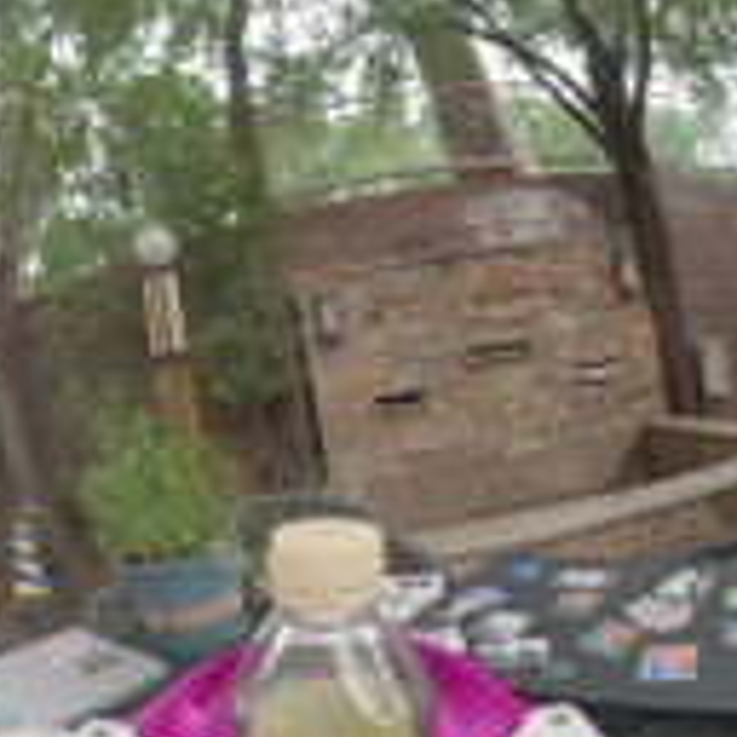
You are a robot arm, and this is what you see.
What distance is pixel <475, 382> from the camera at? (Unit: m) Answer: about 2.99 m
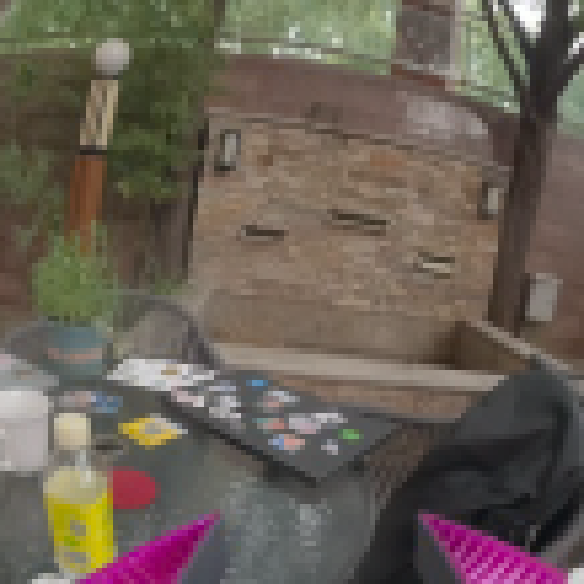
What distance is pixel <61, 24> from the camera at? (Unit: m) Answer: about 2.64 m
